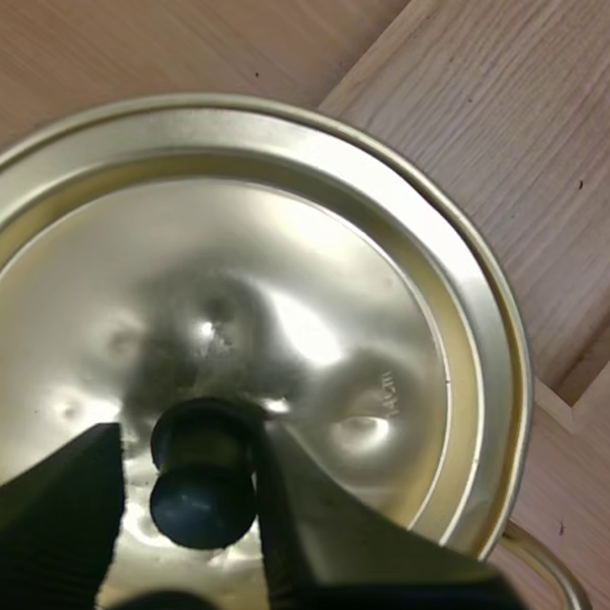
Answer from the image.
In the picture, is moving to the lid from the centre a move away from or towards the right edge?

away from

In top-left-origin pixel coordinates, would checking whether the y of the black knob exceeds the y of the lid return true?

yes

